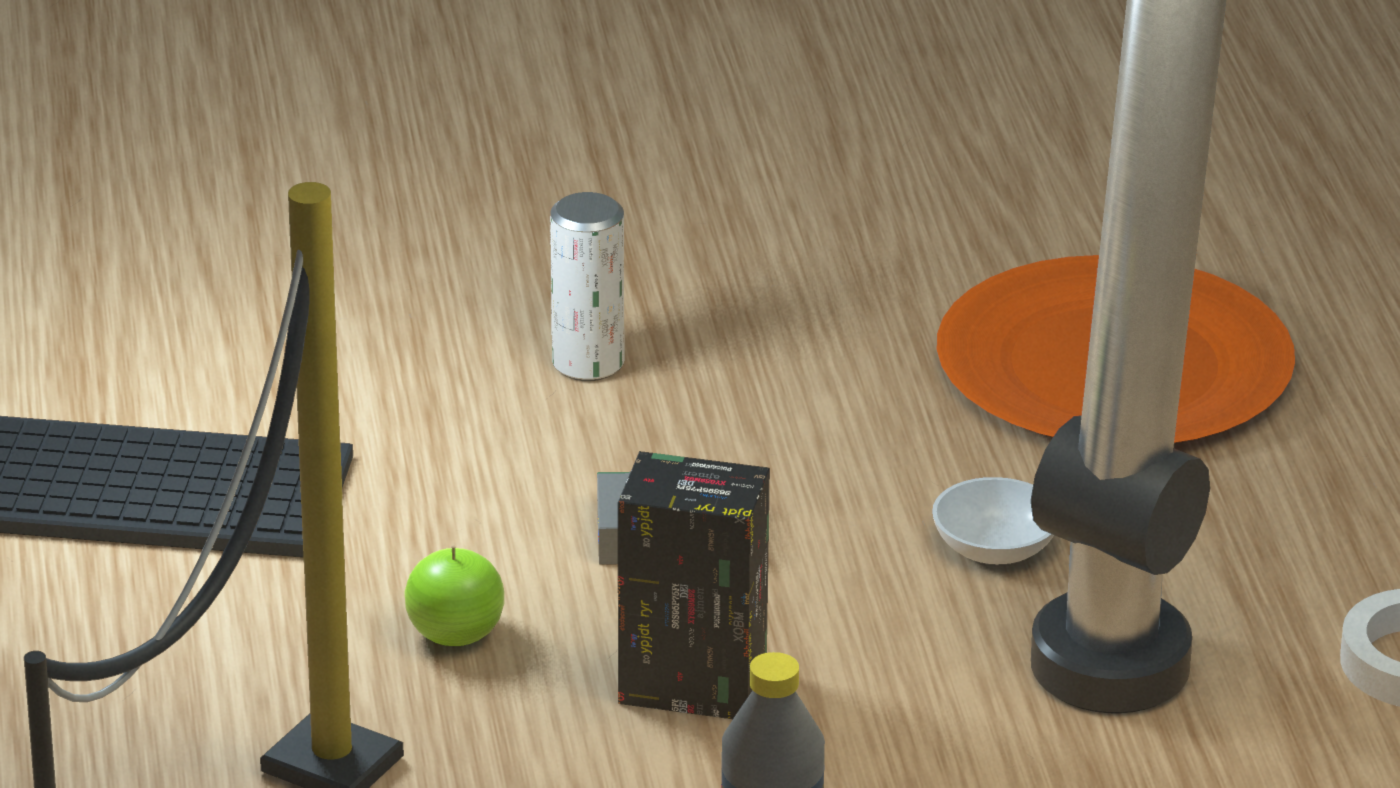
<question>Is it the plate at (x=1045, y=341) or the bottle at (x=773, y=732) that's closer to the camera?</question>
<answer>bottle</answer>
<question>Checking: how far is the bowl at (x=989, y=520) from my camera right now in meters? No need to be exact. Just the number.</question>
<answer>3.6</answer>
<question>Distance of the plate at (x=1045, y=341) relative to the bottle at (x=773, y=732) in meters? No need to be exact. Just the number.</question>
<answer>0.7</answer>
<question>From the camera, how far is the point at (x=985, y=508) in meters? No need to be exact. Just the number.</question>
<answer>3.6</answer>
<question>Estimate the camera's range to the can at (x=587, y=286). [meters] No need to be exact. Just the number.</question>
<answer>3.7</answer>
